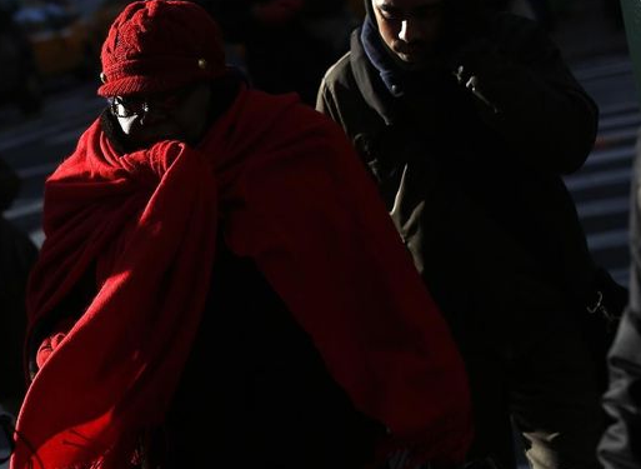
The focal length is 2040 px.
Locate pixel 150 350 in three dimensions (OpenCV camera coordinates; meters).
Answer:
(-0.36, 0.25, 4.33)

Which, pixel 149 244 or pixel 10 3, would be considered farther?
pixel 10 3

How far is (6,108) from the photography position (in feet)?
97.0

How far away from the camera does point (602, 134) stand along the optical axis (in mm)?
15910

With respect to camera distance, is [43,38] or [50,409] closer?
[50,409]

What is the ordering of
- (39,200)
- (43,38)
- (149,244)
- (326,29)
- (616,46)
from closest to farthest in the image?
(149,244)
(326,29)
(39,200)
(616,46)
(43,38)

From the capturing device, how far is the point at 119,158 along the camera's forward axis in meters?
4.55

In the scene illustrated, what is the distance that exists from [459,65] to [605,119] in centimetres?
1206

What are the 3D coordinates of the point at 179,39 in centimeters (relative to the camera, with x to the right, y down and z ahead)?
(-31, -42, 442)

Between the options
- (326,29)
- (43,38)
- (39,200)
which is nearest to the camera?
(326,29)

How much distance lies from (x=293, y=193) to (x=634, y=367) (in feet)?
5.16

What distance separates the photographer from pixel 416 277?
4497 mm

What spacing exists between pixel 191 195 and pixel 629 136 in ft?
37.6

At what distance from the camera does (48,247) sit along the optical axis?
460cm

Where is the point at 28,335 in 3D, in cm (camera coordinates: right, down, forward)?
(-66, 23, 461)

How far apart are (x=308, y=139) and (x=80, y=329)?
0.67 m

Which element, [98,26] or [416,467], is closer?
[416,467]

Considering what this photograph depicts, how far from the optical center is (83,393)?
4.42 m

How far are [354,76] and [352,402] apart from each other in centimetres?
105

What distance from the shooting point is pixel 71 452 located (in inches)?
176

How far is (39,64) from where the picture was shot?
102 ft

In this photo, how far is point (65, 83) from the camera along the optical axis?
3380cm

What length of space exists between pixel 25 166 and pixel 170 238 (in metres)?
15.9
